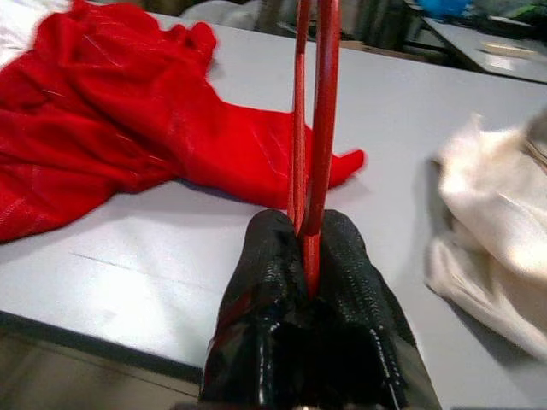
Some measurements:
lens-to-spot at pixel (436, 157) distance (millimeters): 343
extra depth of the spot at pixel (181, 47) over the spot at pixel (351, 231) (millimeters): 348
the spot at pixel (102, 395) z distance from camera (millimeters): 792
the spot at pixel (453, 268) distance from viewpoint (millimeters): 203
farther from viewpoint the spot at pixel (73, 263) vs the spot at pixel (116, 359): spot at pixel (73, 263)
range the spot at pixel (73, 263) to the spot at pixel (181, 47) (millimeters): 323
